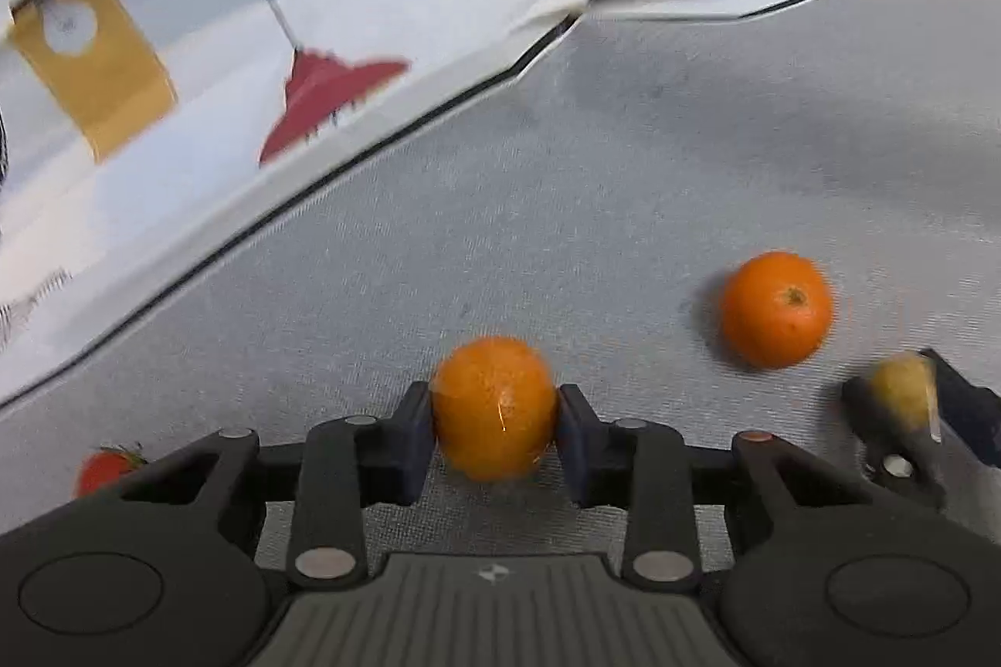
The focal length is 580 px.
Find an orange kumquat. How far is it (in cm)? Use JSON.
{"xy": [493, 406], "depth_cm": 13.0}
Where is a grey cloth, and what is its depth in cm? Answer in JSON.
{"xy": [669, 205], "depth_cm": 20.0}
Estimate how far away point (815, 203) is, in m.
0.19
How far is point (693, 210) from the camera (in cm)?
19.9
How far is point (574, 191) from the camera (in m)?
0.21
